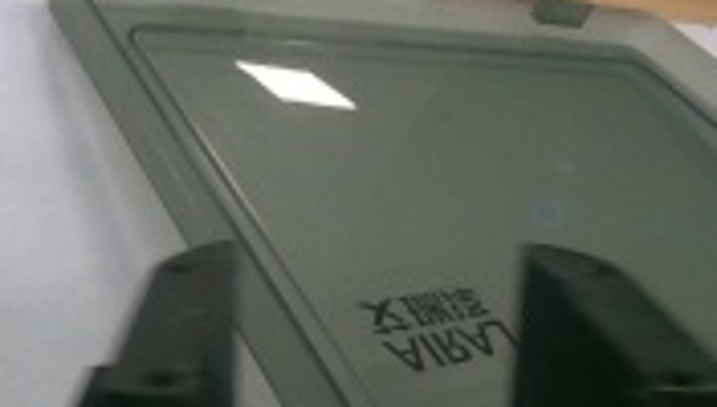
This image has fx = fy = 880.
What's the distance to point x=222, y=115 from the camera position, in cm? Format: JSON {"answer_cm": 18.6}
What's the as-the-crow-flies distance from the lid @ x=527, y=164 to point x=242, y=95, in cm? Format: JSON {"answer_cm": 7.3}
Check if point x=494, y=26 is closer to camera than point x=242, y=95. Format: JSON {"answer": false}
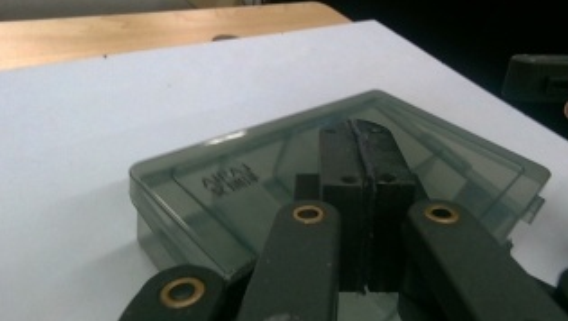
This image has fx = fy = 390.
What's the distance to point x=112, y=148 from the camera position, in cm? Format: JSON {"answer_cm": 23.9}
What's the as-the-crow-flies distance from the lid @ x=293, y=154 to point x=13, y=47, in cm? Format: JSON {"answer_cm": 25.4}
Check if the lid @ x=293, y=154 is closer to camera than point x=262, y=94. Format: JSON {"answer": true}
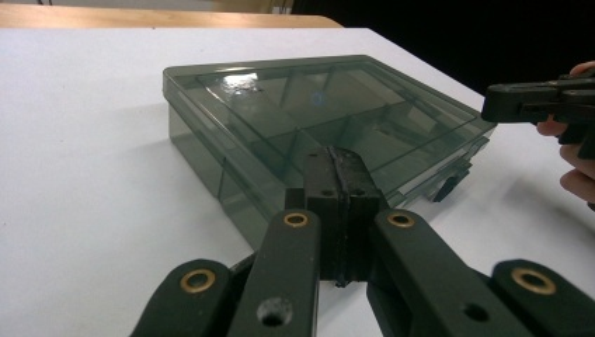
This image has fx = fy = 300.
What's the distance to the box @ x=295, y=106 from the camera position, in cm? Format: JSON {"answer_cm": 19.0}
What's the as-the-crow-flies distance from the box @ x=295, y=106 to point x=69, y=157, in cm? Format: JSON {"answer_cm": 12.8}
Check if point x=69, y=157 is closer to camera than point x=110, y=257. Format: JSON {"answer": false}
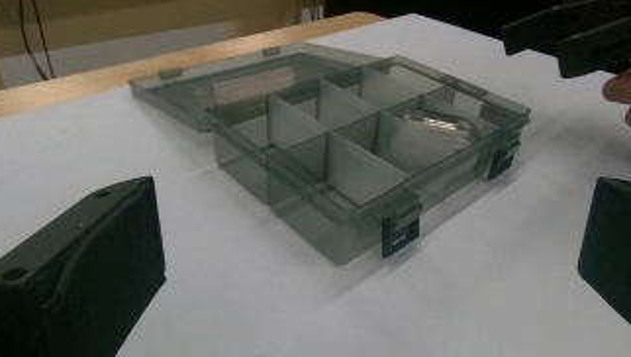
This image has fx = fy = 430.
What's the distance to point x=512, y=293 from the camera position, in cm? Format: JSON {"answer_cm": 22.0}
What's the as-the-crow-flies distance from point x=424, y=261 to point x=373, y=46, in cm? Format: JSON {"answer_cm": 35.2}
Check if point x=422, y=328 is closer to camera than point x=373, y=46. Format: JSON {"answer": true}
